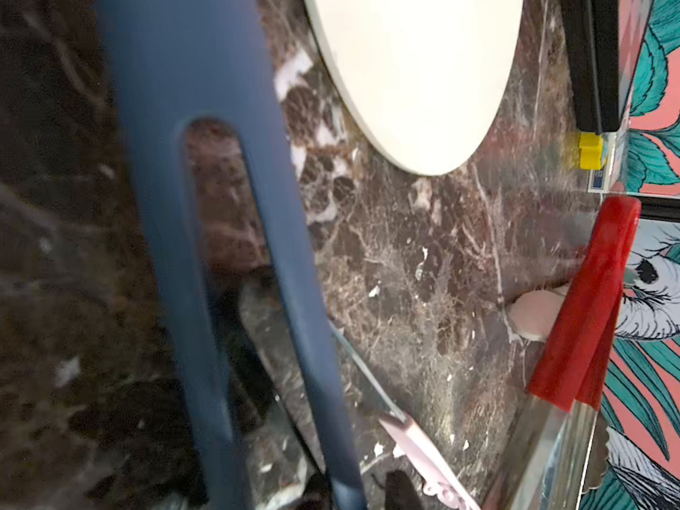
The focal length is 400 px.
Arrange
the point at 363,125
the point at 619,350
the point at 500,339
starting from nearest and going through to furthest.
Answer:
the point at 363,125 → the point at 500,339 → the point at 619,350

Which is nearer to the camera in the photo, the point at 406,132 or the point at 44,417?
the point at 44,417

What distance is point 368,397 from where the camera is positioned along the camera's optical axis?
142 mm

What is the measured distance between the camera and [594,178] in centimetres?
38.9

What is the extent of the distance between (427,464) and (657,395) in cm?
65.3

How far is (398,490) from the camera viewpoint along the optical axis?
0.08 meters

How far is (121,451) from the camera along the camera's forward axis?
77mm

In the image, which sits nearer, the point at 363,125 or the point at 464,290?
the point at 363,125

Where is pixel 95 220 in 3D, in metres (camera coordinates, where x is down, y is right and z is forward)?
(-0.005, -0.040, 0.068)

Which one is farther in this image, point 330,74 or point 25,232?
point 330,74

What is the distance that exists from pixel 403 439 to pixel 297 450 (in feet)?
0.20

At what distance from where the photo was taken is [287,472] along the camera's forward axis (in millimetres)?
115

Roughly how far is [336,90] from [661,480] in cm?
75.6

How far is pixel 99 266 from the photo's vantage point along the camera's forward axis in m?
0.07

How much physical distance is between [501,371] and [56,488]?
25.8 centimetres

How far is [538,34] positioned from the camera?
215mm

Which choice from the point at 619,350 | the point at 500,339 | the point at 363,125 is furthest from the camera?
the point at 619,350

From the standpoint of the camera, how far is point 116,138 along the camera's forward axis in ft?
0.23

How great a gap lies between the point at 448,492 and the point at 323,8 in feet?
0.67

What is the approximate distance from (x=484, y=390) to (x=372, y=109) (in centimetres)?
19.9

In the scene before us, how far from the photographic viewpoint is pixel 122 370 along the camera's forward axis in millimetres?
75

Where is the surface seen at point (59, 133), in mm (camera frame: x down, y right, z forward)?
(-17, -42, 62)

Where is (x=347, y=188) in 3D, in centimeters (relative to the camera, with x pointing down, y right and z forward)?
(-1.8, 0.2, 11.5)
